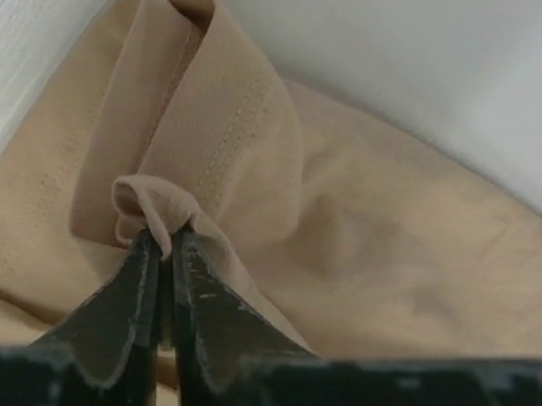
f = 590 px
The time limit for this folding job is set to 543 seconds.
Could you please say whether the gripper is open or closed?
The gripper is closed, pinching a fold of the fabric.
Where along the depth axis is the tan t-shirt seen at (405, 253), counting from the camera? Tell me briefly.
24.5 centimeters, roughly.
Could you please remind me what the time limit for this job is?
The time limit for this job is 543 seconds.
distance from camera to point (285, 170)? Answer in a sentence.
It's roughly 20.2 centimeters from the lens.
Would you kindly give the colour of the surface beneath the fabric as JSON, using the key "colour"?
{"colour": "white"}
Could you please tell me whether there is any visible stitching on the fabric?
Yes, there is.
